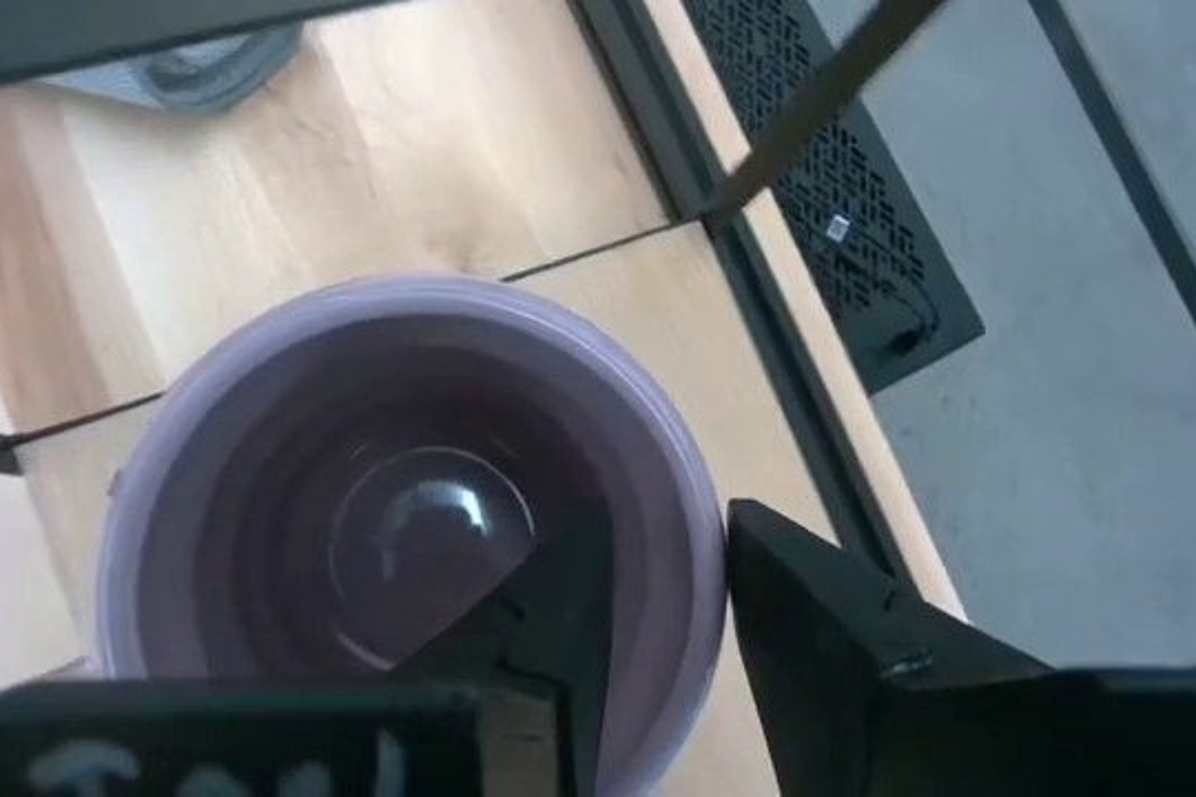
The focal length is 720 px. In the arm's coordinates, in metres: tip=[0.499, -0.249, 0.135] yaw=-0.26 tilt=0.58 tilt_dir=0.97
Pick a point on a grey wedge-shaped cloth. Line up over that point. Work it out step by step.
Grey wedge-shaped cloth: pixel (193, 78)
Spot straight below the gripper: (670, 524)
Error right in the image ≈ -0.119 m
Error up in the image ≈ 0.143 m
Image right, in the arm's axes = (cos(yaw), sin(yaw)) = (cos(-0.26), sin(-0.26)) = (0.966, -0.257)
Image up, in the arm's axes = (-sin(yaw), cos(yaw)) = (0.257, 0.966)
Move = error right × image right + error up × image up = -0.119 × (0.966, -0.257) + 0.143 × (0.257, 0.966) = (-0.078, 0.169) m
New position = tip + move = (0.499, -0.249) + (-0.078, 0.169) = (0.421, -0.080) m
Length of the move = √((-0.078)² + 0.169²) = 0.186 m
Lined up before the move (within 0.02 m)? 0.186 ≥ 0.02, so no
